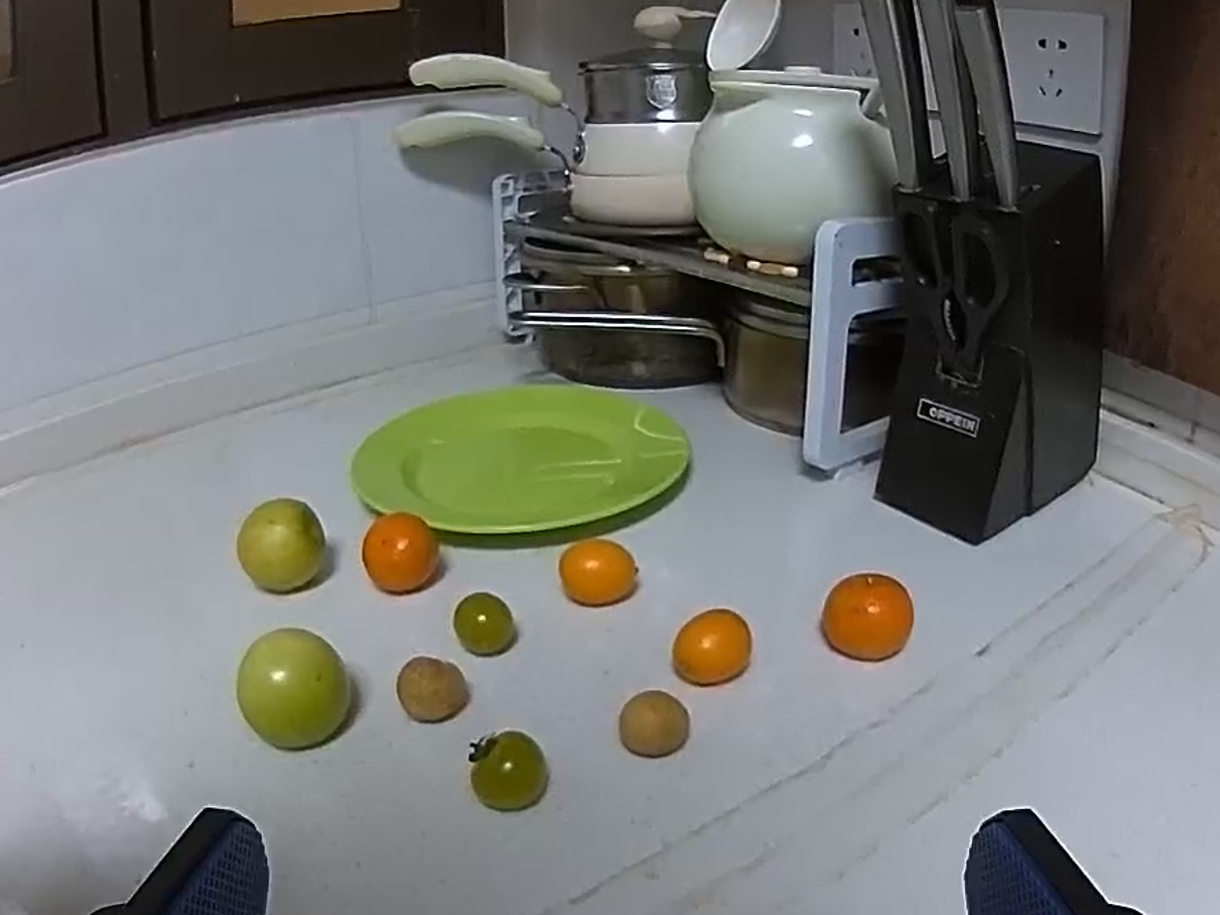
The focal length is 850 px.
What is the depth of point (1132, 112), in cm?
42.2
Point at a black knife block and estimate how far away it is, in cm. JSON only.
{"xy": [984, 449], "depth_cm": 45.2}
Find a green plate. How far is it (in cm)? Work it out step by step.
Pixel: (539, 455)
Endpoints: (352, 482), (687, 440)
Span in pixels = √((687 - 352)² + (482 - 440)²) = 338 px
True span ≈ 21.9 cm
Depth = focal length · true span / span in pixels = 850 · 21.9 / 338 = 55.1 cm
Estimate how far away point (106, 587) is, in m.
0.45
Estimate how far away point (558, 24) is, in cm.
70.0
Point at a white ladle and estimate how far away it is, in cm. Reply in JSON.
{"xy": [746, 26], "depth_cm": 55.9}
